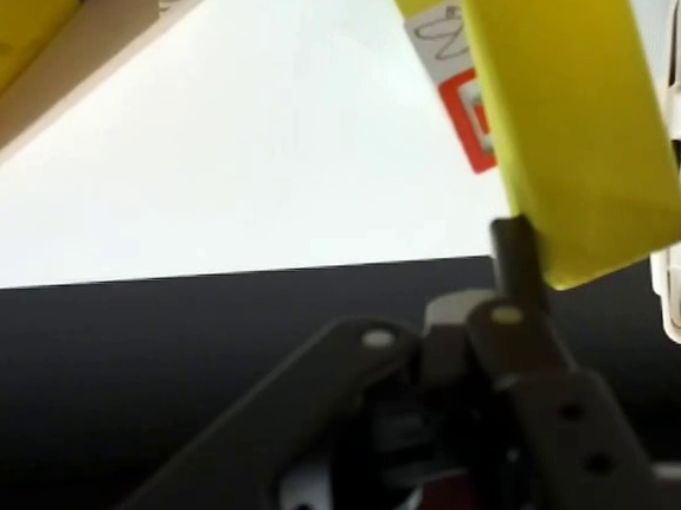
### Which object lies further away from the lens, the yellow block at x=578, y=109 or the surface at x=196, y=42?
Probably the surface at x=196, y=42.

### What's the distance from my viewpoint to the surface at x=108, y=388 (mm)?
It's about 771 mm away.

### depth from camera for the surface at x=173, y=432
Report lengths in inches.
Maybe 32.7 in.

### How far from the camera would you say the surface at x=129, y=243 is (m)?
It's 0.402 m away.

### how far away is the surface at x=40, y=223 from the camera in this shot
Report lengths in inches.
15.2 in or so.

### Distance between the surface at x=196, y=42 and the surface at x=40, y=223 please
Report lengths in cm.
Roughly 10.7 cm.

